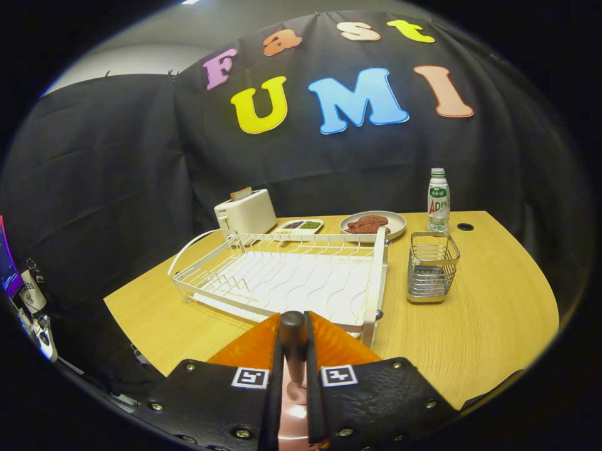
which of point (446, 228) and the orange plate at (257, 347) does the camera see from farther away Comparing the orange plate at (257, 347) and point (446, 228), the more distant object is point (446, 228).
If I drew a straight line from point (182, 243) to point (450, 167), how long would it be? Measured point to point, point (182, 243) and point (450, 167) are 137.9 centimeters apart.
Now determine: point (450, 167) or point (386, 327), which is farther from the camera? In this photo, of point (450, 167) and point (386, 327), the more distant one is point (450, 167).
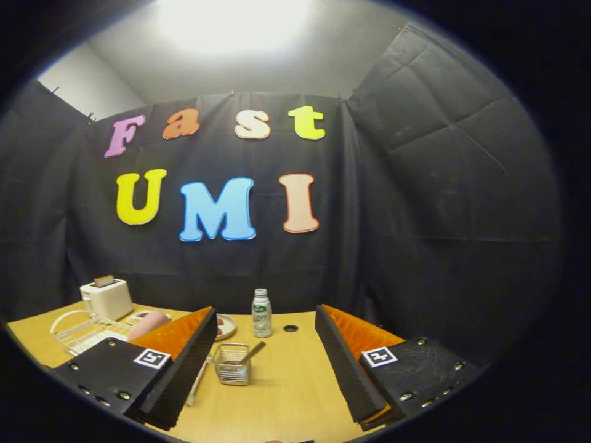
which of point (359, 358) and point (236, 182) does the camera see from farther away Comparing point (236, 182) and point (359, 358), the more distant object is point (236, 182).
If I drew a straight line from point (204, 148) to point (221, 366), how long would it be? Measured point to point, point (204, 148) and point (221, 366) are 100.5 centimeters apart.
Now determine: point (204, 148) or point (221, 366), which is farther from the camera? In this photo, of point (204, 148) and point (221, 366), the more distant one is point (204, 148).
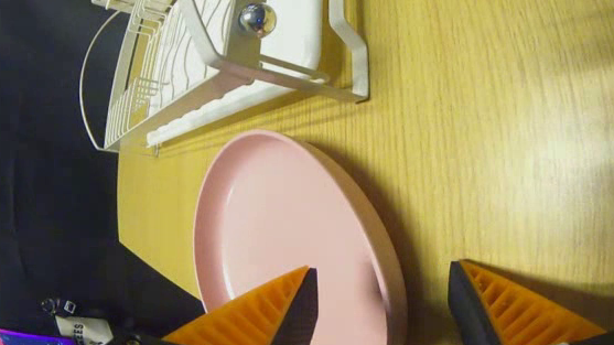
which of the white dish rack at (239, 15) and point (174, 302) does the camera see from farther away Comparing point (174, 302) and the white dish rack at (239, 15), the more distant object is point (174, 302).
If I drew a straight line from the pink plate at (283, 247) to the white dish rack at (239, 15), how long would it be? Measured point to point, the pink plate at (283, 247) and the white dish rack at (239, 15) are 16.2 centimeters apart.
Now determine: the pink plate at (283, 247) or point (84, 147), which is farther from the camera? In this photo, of the pink plate at (283, 247) and point (84, 147), the more distant one is point (84, 147).
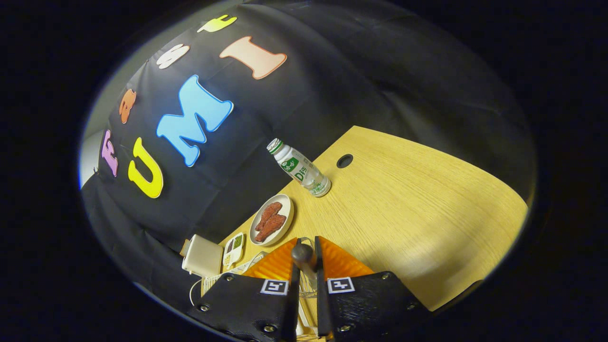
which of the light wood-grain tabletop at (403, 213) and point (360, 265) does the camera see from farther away Comparing point (360, 265) and the light wood-grain tabletop at (403, 213), the more distant object is the light wood-grain tabletop at (403, 213).
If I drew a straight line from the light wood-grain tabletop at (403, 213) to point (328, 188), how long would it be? Measured point to point, the light wood-grain tabletop at (403, 213) and point (328, 188) are 20.6 centimeters apart.
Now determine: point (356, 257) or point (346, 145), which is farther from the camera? In this photo, of point (356, 257) and point (346, 145), the more distant one is point (346, 145).
